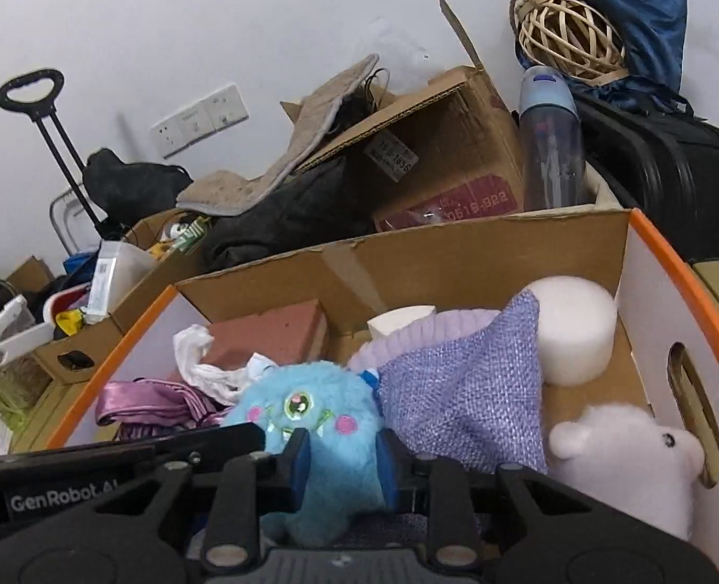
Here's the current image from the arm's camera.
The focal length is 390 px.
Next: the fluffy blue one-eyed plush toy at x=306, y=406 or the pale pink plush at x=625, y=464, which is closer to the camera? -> The pale pink plush
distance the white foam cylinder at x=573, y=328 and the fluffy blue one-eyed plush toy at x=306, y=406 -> 13.3 centimeters
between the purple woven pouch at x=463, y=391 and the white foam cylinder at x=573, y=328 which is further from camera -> The white foam cylinder
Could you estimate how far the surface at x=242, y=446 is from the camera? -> 13.6 centimeters
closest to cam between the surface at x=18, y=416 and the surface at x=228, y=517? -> The surface at x=228, y=517
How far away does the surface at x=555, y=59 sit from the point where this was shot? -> 50.5 centimeters
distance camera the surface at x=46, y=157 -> 84.8 centimeters
